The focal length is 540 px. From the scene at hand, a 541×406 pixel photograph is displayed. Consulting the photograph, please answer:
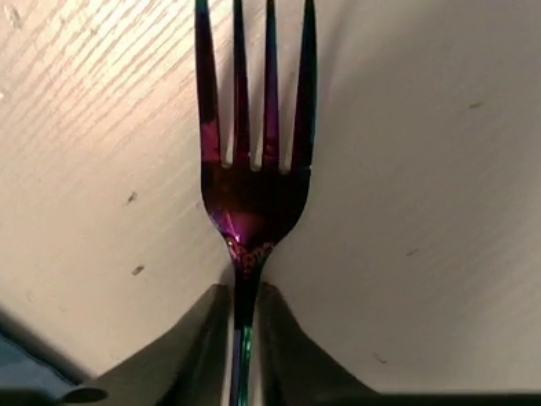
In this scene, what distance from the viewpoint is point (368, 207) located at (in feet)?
0.440

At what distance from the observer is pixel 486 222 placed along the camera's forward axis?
13.3 centimetres

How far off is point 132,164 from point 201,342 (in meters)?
0.054

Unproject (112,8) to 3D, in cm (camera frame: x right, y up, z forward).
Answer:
(-3.5, 4.2, 12.1)

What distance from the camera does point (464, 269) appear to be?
13.9cm

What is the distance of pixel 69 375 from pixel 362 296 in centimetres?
9.5

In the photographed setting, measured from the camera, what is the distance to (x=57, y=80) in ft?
0.418

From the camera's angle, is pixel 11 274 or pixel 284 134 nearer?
pixel 284 134

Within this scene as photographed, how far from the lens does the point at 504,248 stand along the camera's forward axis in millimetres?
136

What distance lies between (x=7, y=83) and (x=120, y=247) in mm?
48

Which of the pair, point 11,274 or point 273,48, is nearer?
point 273,48

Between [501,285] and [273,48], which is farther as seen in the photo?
[501,285]

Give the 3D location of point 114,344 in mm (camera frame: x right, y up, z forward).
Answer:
(-47, -43, 159)

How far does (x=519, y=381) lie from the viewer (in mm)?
154

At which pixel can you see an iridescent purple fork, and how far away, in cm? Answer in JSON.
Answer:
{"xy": [255, 193], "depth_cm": 12.9}

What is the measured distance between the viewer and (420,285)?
0.142 meters

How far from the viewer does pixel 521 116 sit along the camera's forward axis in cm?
12.2
